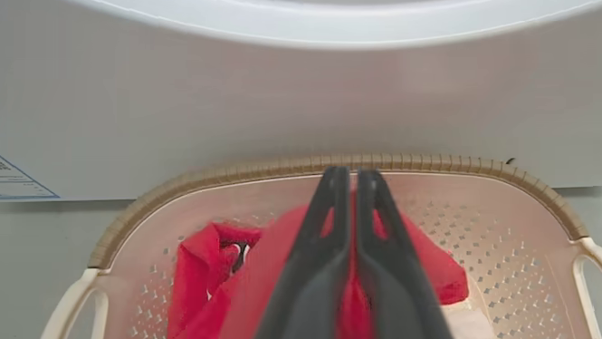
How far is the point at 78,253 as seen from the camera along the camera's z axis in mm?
364

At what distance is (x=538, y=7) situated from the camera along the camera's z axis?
0.176 metres

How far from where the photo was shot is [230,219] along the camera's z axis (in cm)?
28.4

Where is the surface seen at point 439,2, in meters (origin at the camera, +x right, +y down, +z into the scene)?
(0.061, -0.073, 0.184)

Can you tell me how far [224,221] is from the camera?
0.285 meters

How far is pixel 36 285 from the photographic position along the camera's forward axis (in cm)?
35.6

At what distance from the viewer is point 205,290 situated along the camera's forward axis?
0.281 metres

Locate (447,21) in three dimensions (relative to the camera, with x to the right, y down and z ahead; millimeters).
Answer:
(64, -65, 184)

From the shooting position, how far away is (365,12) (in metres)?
0.187

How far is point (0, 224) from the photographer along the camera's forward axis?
1.215 ft

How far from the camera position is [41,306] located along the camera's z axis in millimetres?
351
